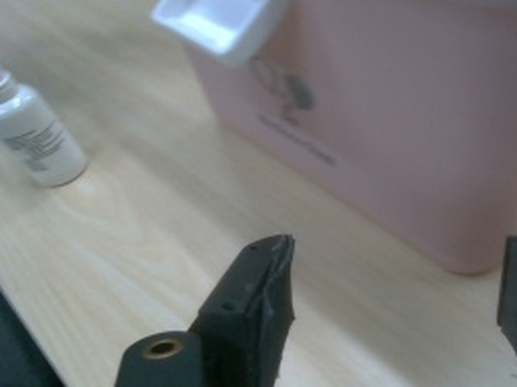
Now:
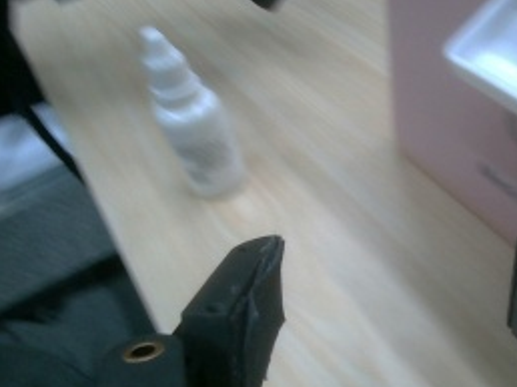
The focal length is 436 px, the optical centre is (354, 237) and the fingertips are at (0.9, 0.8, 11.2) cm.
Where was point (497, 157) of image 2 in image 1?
[262, 103]
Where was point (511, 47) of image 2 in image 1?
[202, 6]
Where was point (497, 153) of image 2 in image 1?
[260, 99]
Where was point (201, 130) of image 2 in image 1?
[25, 122]
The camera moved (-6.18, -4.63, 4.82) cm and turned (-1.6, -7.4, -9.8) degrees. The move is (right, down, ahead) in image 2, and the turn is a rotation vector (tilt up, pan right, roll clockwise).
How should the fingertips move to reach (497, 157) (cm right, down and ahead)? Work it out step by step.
In image 1: (262, 103)
Lens distortion: small
With the camera's turn undone = (262, 103) rotated by (1.6, 7.4, 9.8) degrees = (344, 83)
Shift in x = 344 - 497 = -153 px
Pixels from centre = 344 - 354 = -10 px
Depth = (focal length × move right - pixels from centre × move ahead) / shift = (436 × (-6.18) - (-10) × 4.82) / (-153) = (-2694.48 - (-48.2)) / (-153) = -2646.28 / (-153) = 17.3 cm
Right of the camera = (x - centre x) × depth / focal length = (497 - 354) × 17.3 / 436 = 5.7 cm
Down from the camera = (y - centre y) × depth / focal length = (157 - 237) × 17.3 / 436 = -3.2 cm
From the fingertips = (right, down, depth) - fingertips = (5.7, -3.2, 17.3) - (0.9, 0.8, 11.2) = (4.8, -4.0, 6.1) cm
Between the fingers? no
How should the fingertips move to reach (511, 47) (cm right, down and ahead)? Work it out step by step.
In image 1: (202, 6)
Lens distortion: small
With the camera's turn undone = (202, 6) rotated by (1.6, 7.4, 9.8) degrees = (302, -20)
Shift in x = 302 - 511 = -209 px
Pixels from centre = 302 - 354 = -52 px
Depth = (focal length × move right - pixels from centre × move ahead) / shift = (436 × (-6.18) - (-52) × 4.82) / (-209) = (-2694.48 - (-250.64)) / (-209) = -2443.84 / (-209) = 11.7 cm
Right of the camera = (x - centre x) × depth / focal length = (511 - 354) × 11.7 / 436 = 4.2 cm
Down from the camera = (y - centre y) × depth / focal length = (47 - 237) × 11.7 / 436 = -5.1 cm
From the fingertips = (right, down, depth) - fingertips = (4.2, -5.1, 11.7) - (0.9, 0.8, 11.2) = (3.3, -5.9, 0.5) cm
Between the fingers? no
